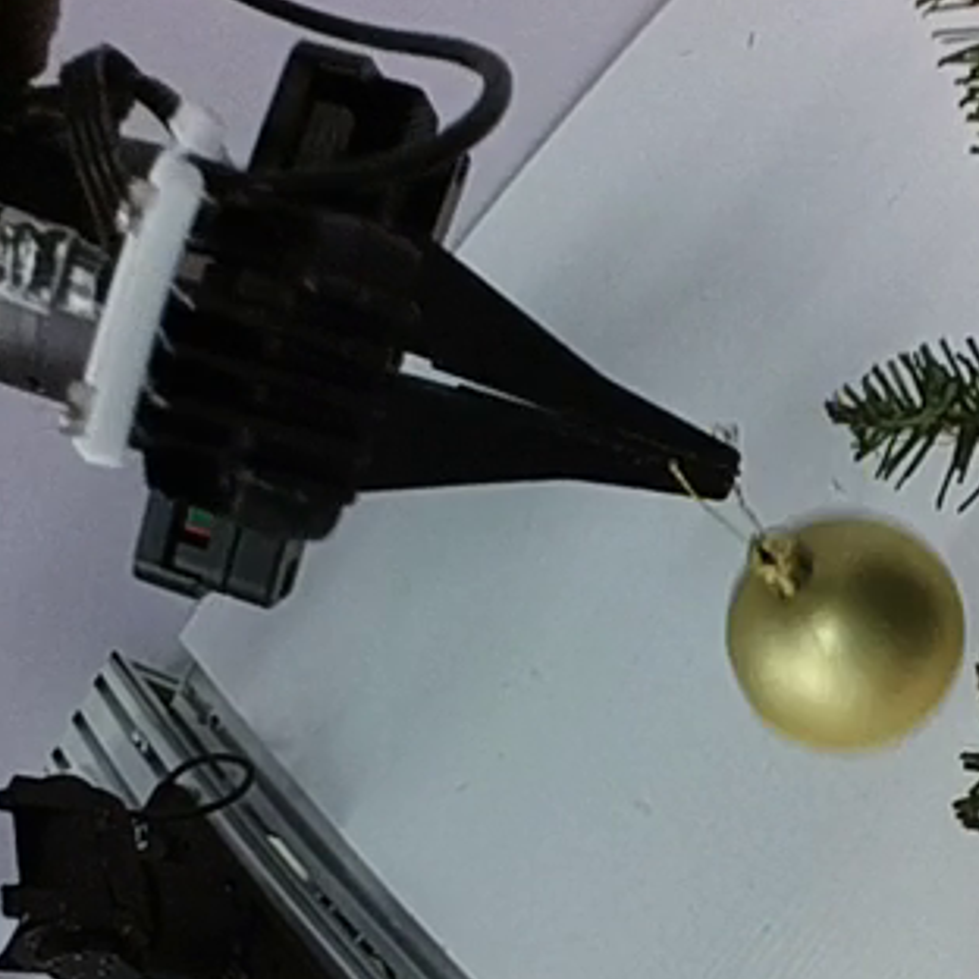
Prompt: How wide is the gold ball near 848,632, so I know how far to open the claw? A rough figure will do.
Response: That'd be about 54 millimeters.

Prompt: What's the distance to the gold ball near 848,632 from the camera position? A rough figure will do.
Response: About 231 millimeters.

